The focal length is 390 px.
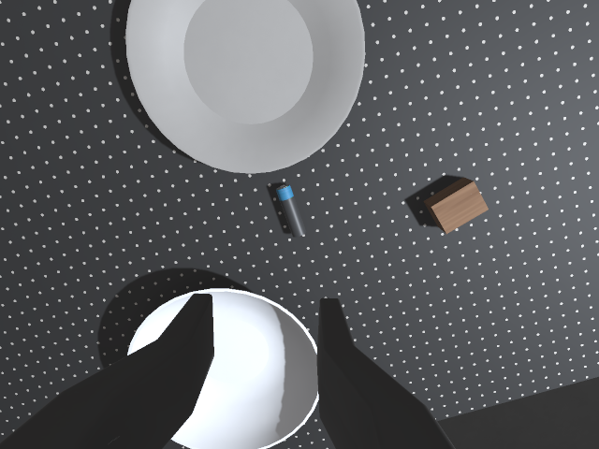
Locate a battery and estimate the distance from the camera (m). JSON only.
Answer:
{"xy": [291, 210], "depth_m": 0.368}

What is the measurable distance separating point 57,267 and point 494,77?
46.1cm

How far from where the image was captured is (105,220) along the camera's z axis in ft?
1.26

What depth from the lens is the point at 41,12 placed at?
0.33m

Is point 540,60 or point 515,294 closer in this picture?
point 540,60

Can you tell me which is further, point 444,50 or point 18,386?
point 18,386

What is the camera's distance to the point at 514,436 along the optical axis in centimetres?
130.3

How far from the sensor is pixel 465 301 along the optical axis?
41.3cm

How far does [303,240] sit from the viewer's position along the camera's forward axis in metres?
0.39

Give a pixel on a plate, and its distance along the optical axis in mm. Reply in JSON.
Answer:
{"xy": [246, 76], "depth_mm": 343}

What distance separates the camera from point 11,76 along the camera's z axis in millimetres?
345

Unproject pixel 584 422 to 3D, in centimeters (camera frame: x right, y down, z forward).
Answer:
(94.6, 65.7, 128.9)

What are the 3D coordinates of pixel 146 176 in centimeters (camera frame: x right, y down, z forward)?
(-14.6, -4.6, 37.2)

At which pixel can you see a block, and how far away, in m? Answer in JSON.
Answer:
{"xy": [456, 205], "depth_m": 0.359}

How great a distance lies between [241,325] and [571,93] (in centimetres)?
38.9

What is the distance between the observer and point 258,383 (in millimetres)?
434

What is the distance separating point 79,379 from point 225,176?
289 mm

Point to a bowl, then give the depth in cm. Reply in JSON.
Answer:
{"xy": [245, 372], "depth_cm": 43.1}

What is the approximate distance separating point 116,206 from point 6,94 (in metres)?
0.13

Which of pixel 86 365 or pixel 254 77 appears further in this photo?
pixel 86 365

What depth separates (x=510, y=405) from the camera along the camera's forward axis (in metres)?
1.27
